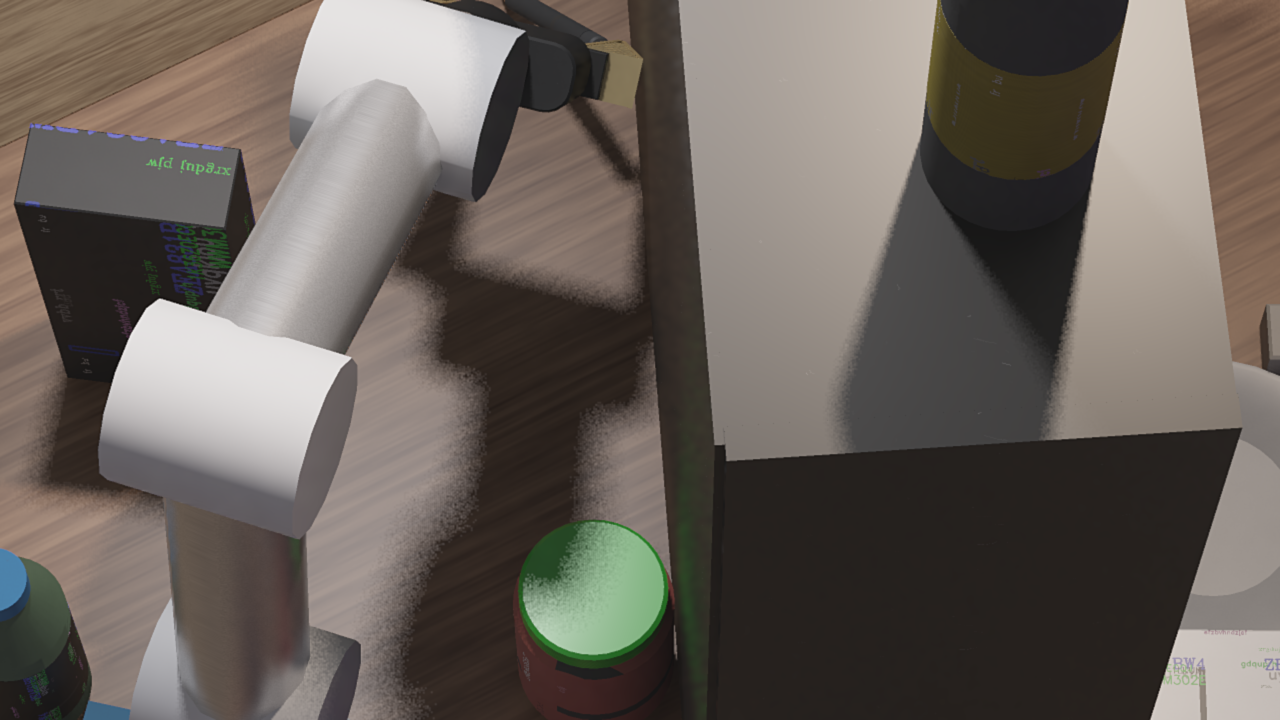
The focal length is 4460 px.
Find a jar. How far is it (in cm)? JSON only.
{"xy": [594, 624], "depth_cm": 198.7}
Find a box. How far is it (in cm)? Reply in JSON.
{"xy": [125, 233], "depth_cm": 198.1}
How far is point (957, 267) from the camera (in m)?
1.501
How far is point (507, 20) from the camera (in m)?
1.947
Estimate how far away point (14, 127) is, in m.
3.174
